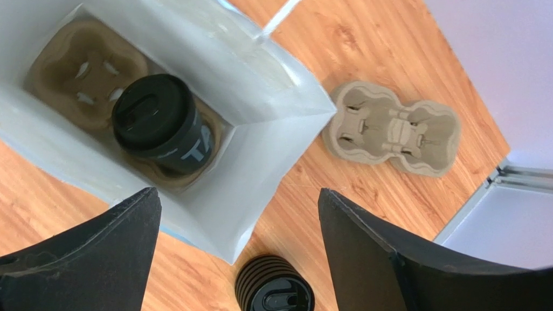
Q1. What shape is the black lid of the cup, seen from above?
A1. Round

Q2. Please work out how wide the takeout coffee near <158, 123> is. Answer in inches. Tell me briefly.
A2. Roughly 3.2 inches.

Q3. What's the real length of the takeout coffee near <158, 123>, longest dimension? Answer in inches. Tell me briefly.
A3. Best guess, 4.7 inches.

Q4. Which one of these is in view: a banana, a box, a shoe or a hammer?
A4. Box

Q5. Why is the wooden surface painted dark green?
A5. It isn't green; it's light brown.

